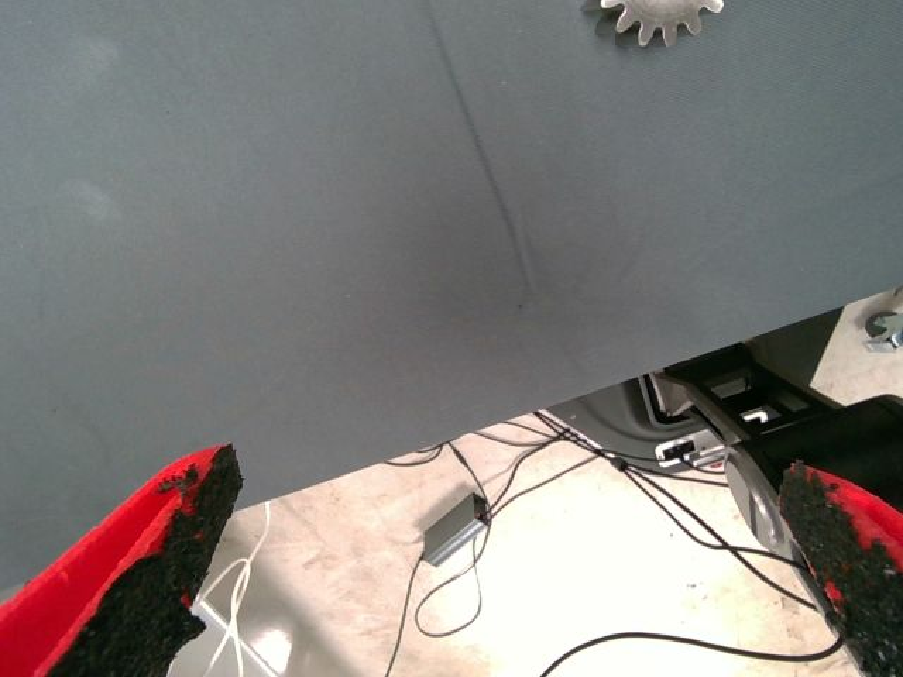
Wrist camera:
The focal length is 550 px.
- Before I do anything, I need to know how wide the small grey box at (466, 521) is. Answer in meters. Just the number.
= 0.098
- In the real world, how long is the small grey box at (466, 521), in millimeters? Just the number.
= 234
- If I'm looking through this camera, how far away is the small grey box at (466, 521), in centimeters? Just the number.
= 149.6
